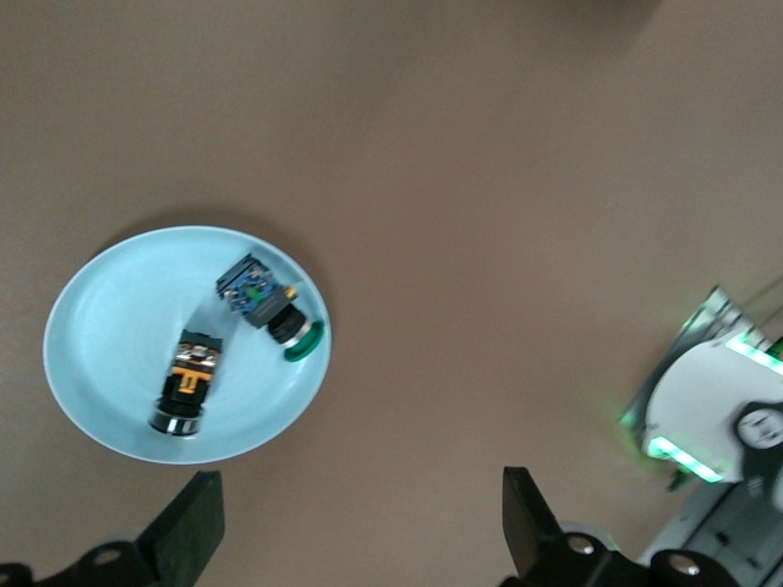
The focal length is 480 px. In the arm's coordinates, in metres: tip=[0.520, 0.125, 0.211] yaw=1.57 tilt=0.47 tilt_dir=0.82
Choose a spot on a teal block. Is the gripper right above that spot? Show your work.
Teal block: at (268, 305)
Spot straight below the gripper: (285, 290)
Error right in the image ≈ -0.012 m
Error up in the image ≈ -0.008 m
Image right, in the arm's axes = (cos(yaw), sin(yaw)) = (cos(1.57), sin(1.57)) = (0.001, 1.000)
Image up, in the arm's axes = (-sin(yaw), cos(yaw)) = (-1.000, 0.001)
Move = error right × image right + error up × image up = -0.012 × (0.001, 1.000) + (-0.008) × (-1.000, 0.001) = (0.008, -0.012) m
Goal = tip + move = (0.520, 0.125) + (0.008, -0.012) = (0.528, 0.113) m
Distance to move = √(0.008² + (-0.012)²) = 0.014 m
Lined up (within 0.02 m)? 0.014 < 0.02, so yes
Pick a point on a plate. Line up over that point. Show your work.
Plate: at (111, 323)
Spot straight below the gripper: (285, 290)
Error right in the image ≈ -0.115 m
Error up in the image ≈ -0.016 m
Image right, in the arm's axes = (cos(yaw), sin(yaw)) = (cos(1.57), sin(1.57)) = (0.001, 1.000)
Image up, in the arm's axes = (-sin(yaw), cos(yaw)) = (-1.000, 0.001)
Move = error right × image right + error up × image up = -0.115 × (0.001, 1.000) + (-0.016) × (-1.000, 0.001) = (0.016, -0.115) m
Goal = tip + move = (0.520, 0.125) + (0.016, -0.115) = (0.536, 0.010) m
Distance to move = √(0.016² + (-0.115)²) = 0.116 m
Already lined up (within 0.02 m)? 0.116 ≥ 0.02, so no
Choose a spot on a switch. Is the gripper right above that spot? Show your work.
Switch: at (187, 383)
Spot straight below the gripper: (285, 290)
Error right in the image ≈ -0.073 m
Error up in the image ≈ -0.058 m
Image right, in the arm's axes = (cos(yaw), sin(yaw)) = (cos(1.57), sin(1.57)) = (0.001, 1.000)
Image up, in the arm's axes = (-sin(yaw), cos(yaw)) = (-1.000, 0.001)
Move = error right × image right + error up × image up = -0.073 × (0.001, 1.000) + (-0.058) × (-1.000, 0.001) = (0.058, -0.073) m
Goal = tip + move = (0.520, 0.125) + (0.058, -0.073) = (0.578, 0.052) m
Distance to move = √(0.058² + (-0.073)²) = 0.093 m
Lined up (within 0.02 m)? 0.093 ≥ 0.02, so no
